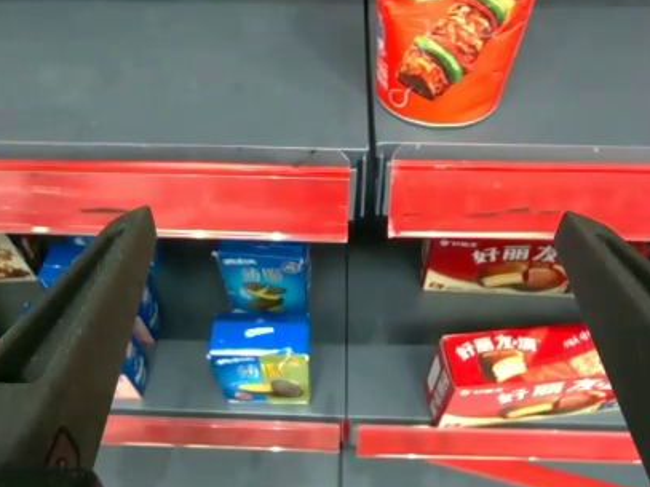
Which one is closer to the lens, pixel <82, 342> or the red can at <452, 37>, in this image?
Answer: Pixel <82, 342> is in front.
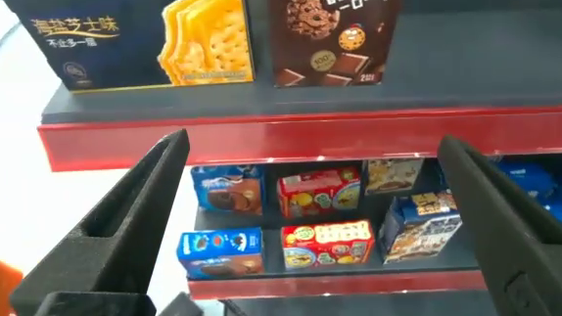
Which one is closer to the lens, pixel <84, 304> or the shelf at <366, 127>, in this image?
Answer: Pixel <84, 304> is in front.
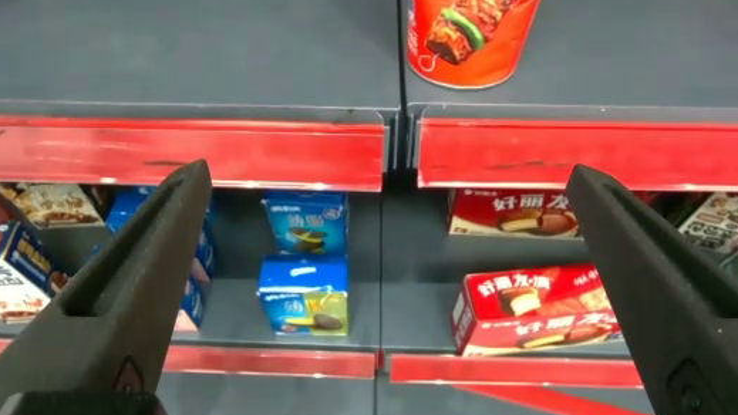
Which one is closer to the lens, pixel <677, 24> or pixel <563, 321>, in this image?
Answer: Pixel <677, 24> is in front.
